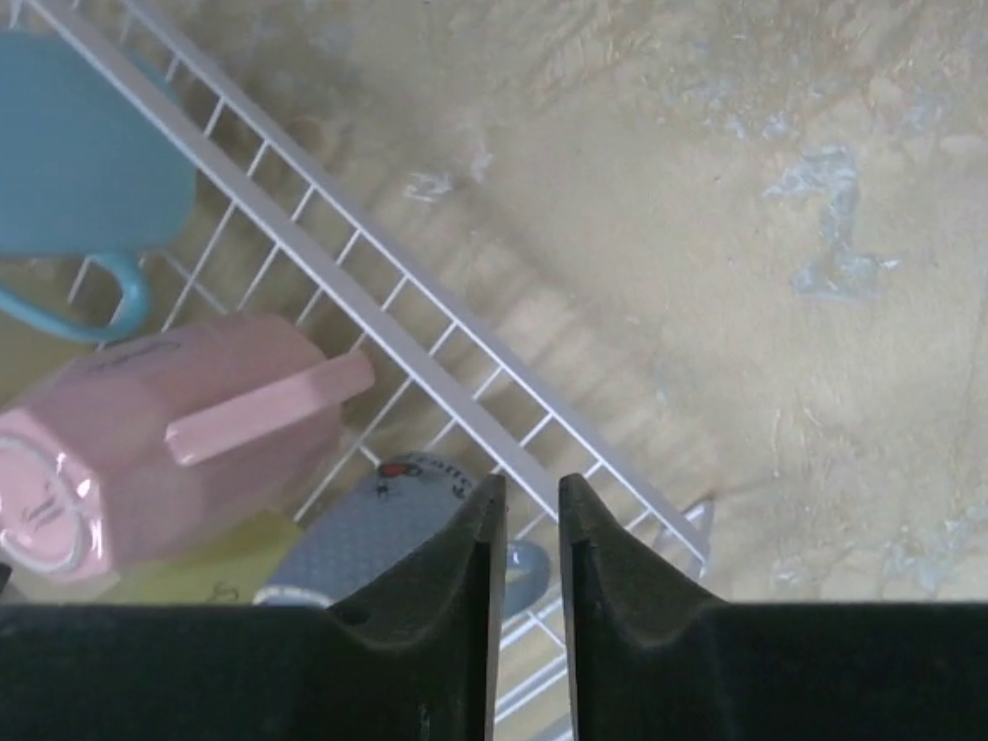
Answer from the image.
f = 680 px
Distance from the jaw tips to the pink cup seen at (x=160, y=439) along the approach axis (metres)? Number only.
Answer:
0.053
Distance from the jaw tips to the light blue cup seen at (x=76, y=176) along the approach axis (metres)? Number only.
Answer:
0.132
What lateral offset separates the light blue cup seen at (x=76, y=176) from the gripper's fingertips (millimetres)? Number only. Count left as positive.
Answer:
+161
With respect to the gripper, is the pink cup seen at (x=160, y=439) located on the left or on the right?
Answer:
left
